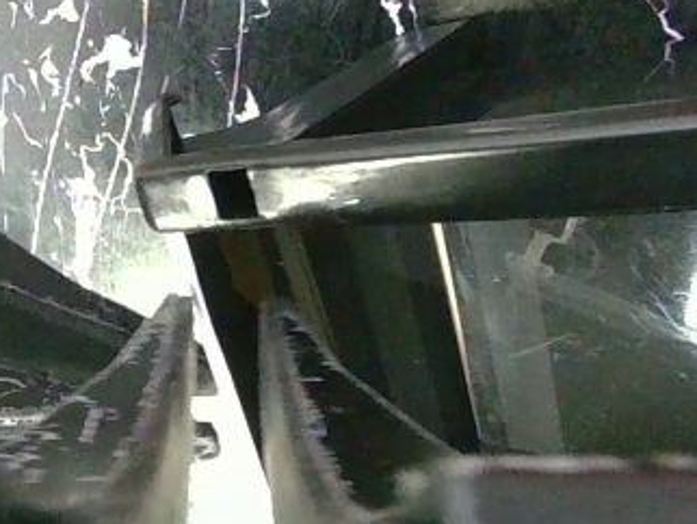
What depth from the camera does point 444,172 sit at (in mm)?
93

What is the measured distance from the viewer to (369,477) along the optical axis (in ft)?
0.244

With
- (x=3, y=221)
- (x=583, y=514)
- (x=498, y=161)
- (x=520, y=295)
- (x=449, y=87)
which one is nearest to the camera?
(x=583, y=514)

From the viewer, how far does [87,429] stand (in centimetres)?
8.5

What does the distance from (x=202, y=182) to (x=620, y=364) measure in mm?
108

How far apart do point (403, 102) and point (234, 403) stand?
0.193 feet

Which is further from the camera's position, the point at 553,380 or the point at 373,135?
the point at 553,380

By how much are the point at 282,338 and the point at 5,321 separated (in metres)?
0.071

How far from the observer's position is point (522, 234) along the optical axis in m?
0.178

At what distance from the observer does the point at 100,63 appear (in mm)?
212

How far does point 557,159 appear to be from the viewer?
8.7cm

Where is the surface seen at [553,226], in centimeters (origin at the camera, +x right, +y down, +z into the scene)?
(4.0, -0.7, 17.4)

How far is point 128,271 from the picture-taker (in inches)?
9.54

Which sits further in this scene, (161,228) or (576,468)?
(161,228)

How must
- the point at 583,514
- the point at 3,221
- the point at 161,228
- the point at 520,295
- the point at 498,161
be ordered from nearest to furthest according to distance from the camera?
the point at 583,514
the point at 498,161
the point at 161,228
the point at 520,295
the point at 3,221

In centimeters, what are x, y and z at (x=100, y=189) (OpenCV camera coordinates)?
(-7.0, -2.0, 23.3)

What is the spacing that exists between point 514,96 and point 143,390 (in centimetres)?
8.4

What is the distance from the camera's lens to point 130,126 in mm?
217

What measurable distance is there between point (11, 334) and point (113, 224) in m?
0.078

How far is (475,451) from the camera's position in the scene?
0.681 feet

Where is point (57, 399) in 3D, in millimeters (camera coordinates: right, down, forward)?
(-55, 26, 155)
